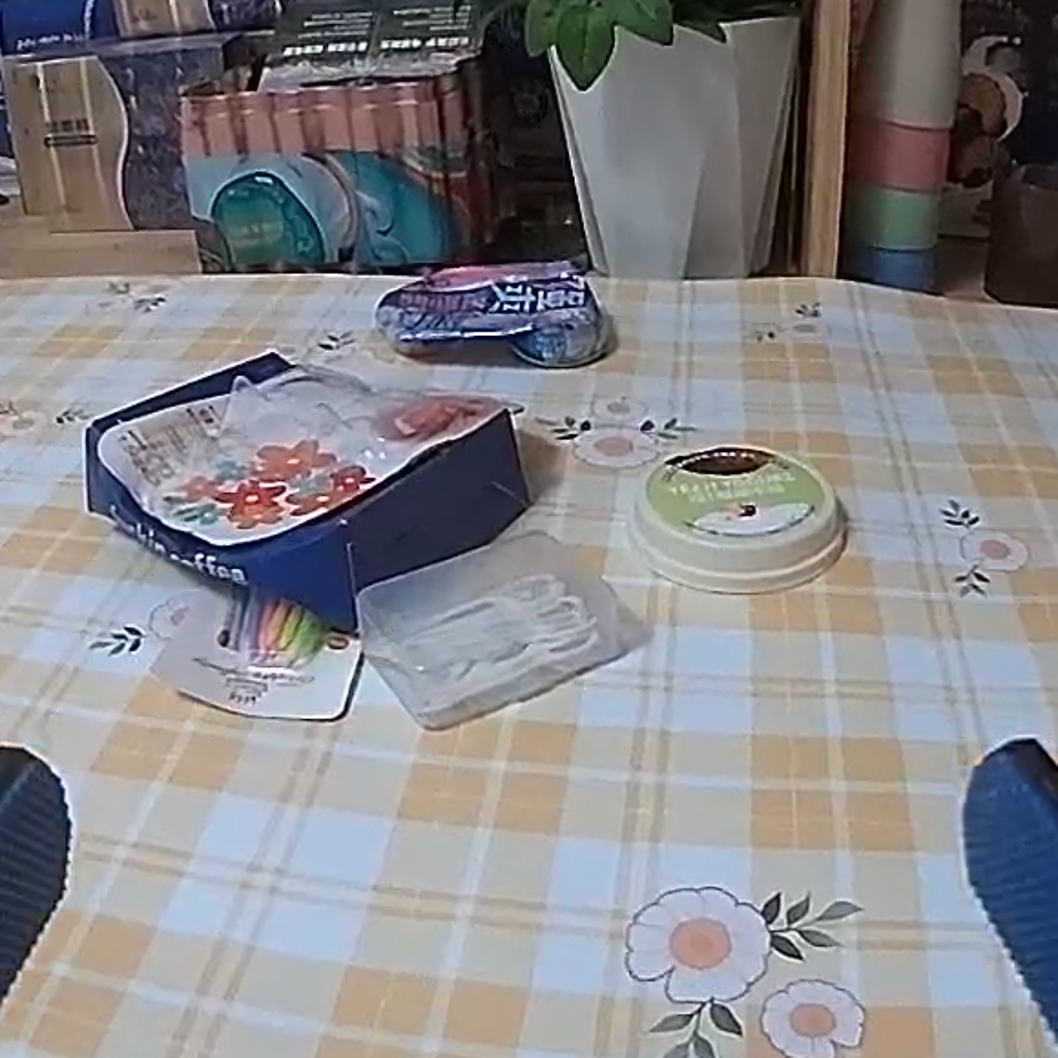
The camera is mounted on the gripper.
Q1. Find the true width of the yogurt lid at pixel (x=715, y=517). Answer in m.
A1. about 0.083 metres

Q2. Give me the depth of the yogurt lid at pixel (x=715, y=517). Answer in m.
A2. about 0.431 metres

